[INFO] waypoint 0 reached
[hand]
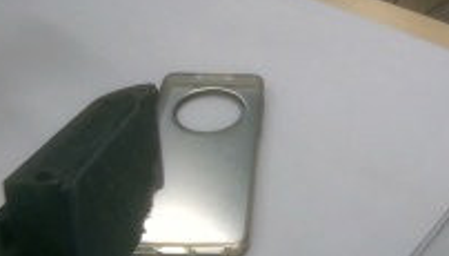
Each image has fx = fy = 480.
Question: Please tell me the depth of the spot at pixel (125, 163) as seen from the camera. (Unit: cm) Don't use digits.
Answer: Eight centimetres

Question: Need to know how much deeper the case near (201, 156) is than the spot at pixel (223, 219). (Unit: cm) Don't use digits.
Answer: Four centimetres

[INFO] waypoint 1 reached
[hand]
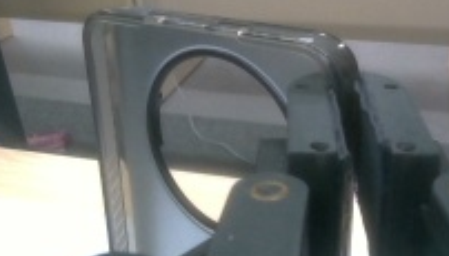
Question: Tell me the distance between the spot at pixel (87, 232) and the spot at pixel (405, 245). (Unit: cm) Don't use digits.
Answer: Forty-one centimetres

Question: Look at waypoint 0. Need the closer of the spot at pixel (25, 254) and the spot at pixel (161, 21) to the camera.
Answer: The spot at pixel (25, 254)

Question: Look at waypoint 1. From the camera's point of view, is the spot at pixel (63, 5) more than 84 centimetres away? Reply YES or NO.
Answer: YES

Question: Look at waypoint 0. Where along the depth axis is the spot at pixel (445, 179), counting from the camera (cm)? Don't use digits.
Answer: Thirty centimetres

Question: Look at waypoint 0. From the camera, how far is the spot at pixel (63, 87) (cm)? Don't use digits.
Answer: Forty-one centimetres

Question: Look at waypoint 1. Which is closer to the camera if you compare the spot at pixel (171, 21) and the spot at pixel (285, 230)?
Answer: The spot at pixel (285, 230)

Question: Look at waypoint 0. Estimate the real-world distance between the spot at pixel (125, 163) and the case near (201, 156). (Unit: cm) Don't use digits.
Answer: Twenty-five centimetres

